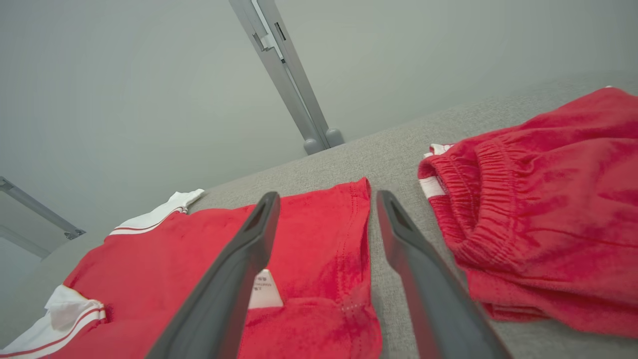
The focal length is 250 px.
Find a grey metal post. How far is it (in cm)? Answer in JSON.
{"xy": [284, 75], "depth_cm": 46.9}
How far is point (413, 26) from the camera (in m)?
0.40
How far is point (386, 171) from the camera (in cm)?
23.0
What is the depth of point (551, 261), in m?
0.11
